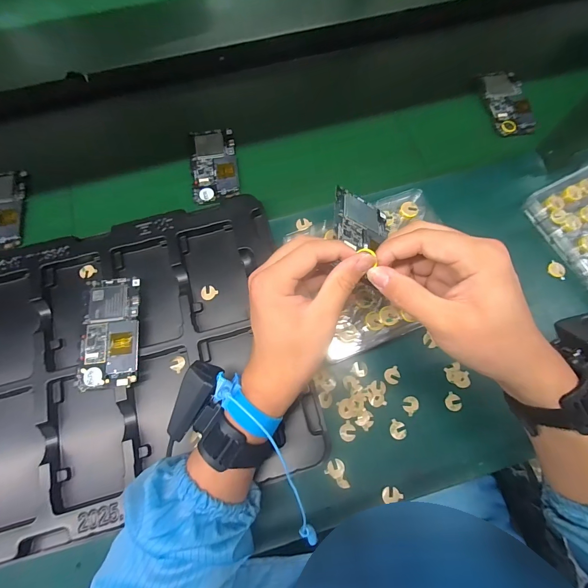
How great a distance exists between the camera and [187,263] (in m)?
0.40

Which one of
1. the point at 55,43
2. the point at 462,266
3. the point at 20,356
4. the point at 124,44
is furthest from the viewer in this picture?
the point at 124,44

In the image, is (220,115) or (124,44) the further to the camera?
(124,44)

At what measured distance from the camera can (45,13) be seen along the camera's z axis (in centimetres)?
67.3

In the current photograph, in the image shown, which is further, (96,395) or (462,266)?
(96,395)

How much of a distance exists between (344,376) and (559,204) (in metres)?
0.35

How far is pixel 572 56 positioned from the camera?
2.148 feet

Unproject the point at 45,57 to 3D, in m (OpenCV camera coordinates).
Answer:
(-0.536, -0.509, 0.699)

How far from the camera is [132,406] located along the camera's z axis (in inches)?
13.94

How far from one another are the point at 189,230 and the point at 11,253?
214 mm

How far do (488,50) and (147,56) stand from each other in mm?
831

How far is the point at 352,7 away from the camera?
0.87 metres

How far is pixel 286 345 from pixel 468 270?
14.2cm

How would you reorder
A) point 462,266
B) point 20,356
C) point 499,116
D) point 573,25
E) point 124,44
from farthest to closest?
1. point 124,44
2. point 573,25
3. point 499,116
4. point 20,356
5. point 462,266

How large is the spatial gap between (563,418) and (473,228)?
302 mm

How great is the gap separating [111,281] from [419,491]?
1.358ft

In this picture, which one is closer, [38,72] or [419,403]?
[419,403]

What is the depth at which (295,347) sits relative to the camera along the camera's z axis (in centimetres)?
25.1

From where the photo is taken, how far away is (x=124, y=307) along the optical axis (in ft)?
1.23

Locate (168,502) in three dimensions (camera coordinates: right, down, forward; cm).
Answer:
(-10.0, 16.5, 25.8)

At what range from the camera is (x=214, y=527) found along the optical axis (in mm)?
254

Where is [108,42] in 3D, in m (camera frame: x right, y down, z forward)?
(-0.436, -0.591, 0.762)

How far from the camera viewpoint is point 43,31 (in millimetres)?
680
